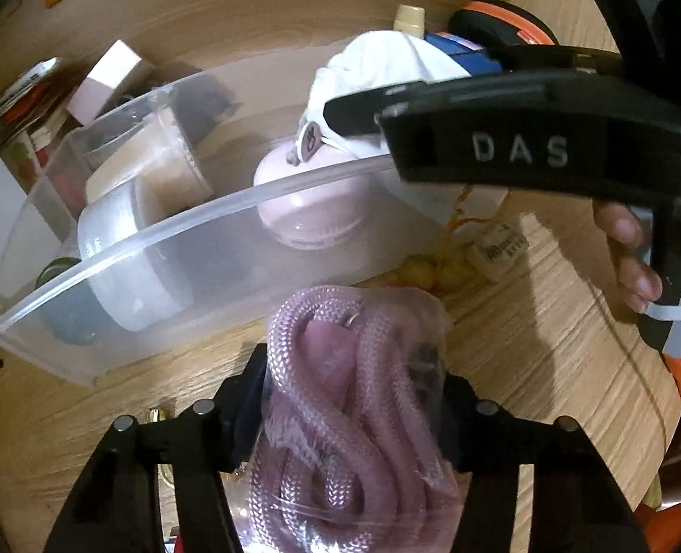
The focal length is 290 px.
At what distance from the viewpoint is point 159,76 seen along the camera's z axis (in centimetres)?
21.4

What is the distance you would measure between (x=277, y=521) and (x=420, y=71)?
194 millimetres

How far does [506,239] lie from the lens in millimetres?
172

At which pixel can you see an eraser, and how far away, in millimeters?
[498, 251], 167 millimeters

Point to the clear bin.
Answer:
(157, 236)

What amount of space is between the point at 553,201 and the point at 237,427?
10.54 inches

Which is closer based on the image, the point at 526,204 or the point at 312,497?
the point at 312,497

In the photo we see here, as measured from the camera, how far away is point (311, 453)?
7.4cm

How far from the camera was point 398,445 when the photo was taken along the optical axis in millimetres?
76

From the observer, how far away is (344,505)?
0.06m

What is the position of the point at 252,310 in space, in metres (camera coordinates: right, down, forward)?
(-0.043, 0.017, 0.139)

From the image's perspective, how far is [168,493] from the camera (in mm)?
94

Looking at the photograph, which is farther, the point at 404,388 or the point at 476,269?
the point at 476,269

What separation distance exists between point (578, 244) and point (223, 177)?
282 mm

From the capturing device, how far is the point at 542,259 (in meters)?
0.16

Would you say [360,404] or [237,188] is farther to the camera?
[237,188]

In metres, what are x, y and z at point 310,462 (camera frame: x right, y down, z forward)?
(-0.009, 0.054, 0.073)

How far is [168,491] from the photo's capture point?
0.309ft

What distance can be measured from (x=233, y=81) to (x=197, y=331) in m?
0.18
